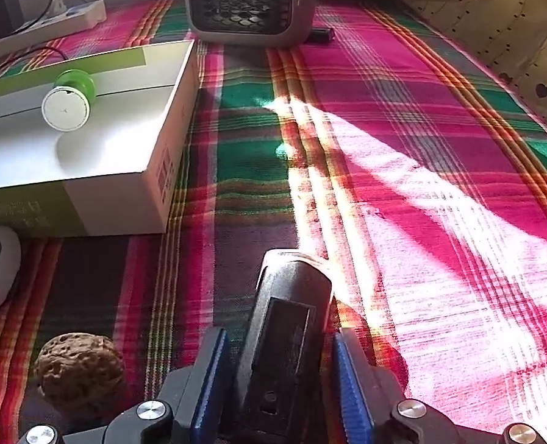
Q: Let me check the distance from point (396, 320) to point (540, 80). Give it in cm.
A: 75.2 cm
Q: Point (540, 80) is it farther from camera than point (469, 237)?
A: yep
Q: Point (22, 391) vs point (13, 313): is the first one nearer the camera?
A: yep
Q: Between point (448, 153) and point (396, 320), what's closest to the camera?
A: point (396, 320)
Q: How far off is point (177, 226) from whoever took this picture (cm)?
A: 16.5 cm
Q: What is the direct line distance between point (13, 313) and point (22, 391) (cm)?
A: 3.8 cm
